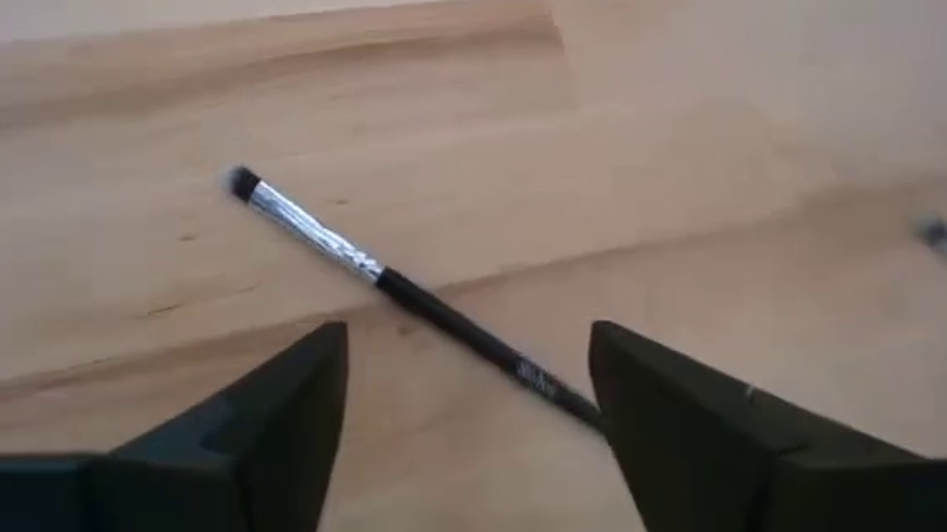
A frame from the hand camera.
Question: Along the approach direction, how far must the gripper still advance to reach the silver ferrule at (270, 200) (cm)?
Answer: around 4.7 centimeters

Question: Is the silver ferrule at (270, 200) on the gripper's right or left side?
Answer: left

